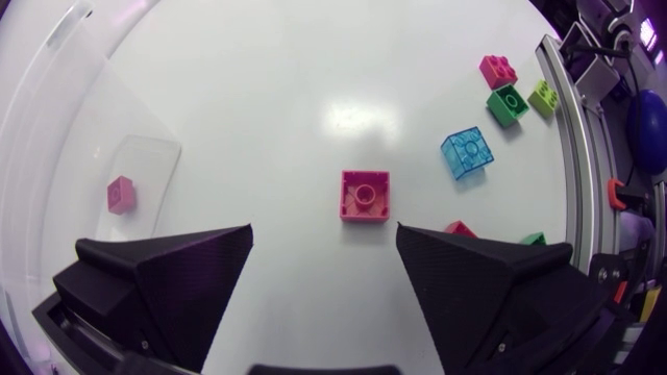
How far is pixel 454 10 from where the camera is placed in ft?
0.776

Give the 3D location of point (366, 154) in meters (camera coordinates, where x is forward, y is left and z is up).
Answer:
(0.182, -0.033, 0.012)

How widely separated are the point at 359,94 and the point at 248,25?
7.80 inches

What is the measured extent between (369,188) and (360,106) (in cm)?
8.1

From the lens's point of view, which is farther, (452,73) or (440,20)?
(440,20)

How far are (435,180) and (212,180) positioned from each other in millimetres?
186

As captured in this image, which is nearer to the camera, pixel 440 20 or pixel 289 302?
pixel 289 302

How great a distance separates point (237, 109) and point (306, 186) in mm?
108

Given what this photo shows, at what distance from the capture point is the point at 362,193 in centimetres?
15.5

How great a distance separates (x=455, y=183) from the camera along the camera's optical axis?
0.538 ft

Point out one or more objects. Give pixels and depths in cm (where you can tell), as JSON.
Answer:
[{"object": "pink-red brick", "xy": [364, 196], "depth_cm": 15.7}, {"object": "see-through blue brick", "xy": [466, 153]}, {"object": "green brick", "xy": [509, 104], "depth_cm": 15.9}, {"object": "magenta brick", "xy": [496, 71], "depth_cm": 17.4}, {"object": "lime brick", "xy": [542, 98]}]

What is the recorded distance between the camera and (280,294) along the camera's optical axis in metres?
0.154

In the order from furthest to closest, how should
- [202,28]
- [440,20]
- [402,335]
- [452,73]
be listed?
[202,28], [440,20], [452,73], [402,335]

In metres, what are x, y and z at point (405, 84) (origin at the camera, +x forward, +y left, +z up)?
(0.200, -0.076, 0.079)

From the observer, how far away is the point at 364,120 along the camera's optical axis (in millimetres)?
192

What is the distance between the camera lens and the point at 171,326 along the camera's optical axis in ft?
0.152

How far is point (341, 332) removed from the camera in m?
0.139

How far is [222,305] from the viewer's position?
0.253ft
